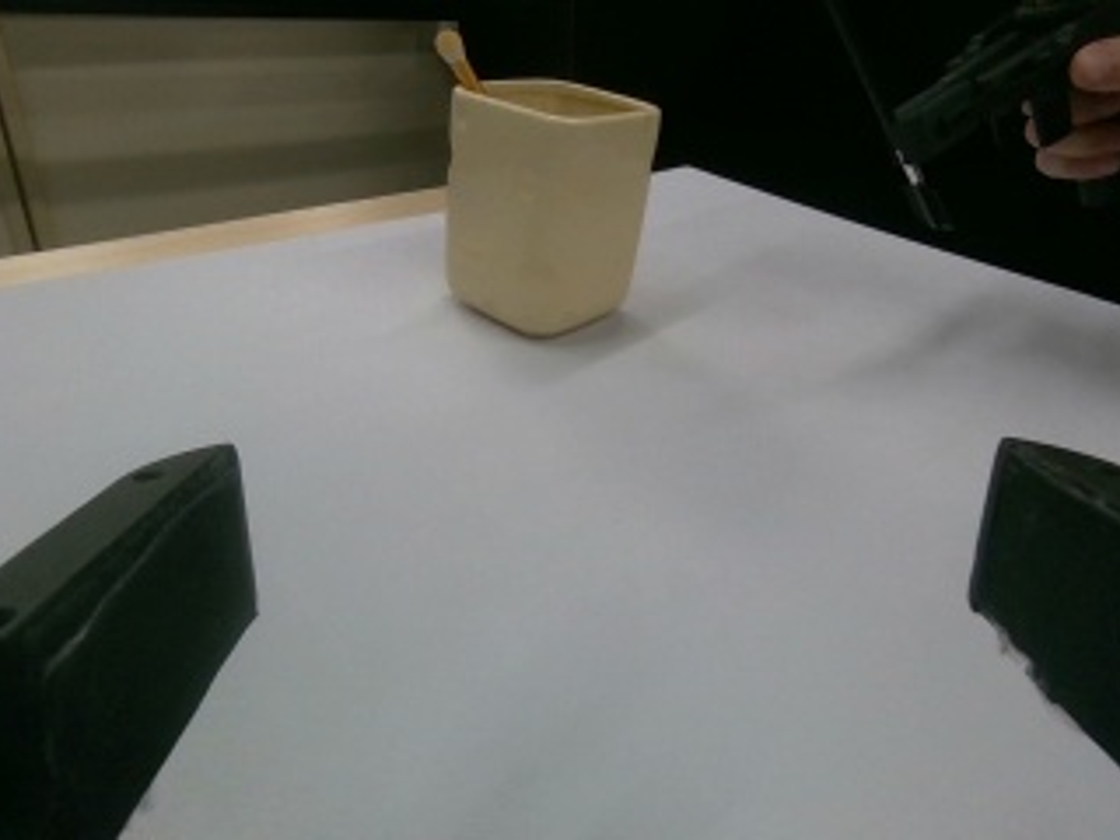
Do you know how wide the cream square cup at (547,201) is? Answer in a sentence.
The width of the cream square cup at (547,201) is 3.8 inches.
Along the viewing direction, how far away is the tan stick at (453,57)? Answer in a sentence.
As far as I can tell, the tan stick at (453,57) is 13.8 inches from the camera.
Estimate how far from the lens the cream square cup at (547,201) is. Answer in a sentence.
From the viewpoint of this photo, the cream square cup at (547,201) is 13.6 inches away.
How far is the tan stick at (453,57) from the cream square cup at (547,201)? Answer in a sentence.
Measured point to point, the tan stick at (453,57) and the cream square cup at (547,201) are 3.2 inches apart.
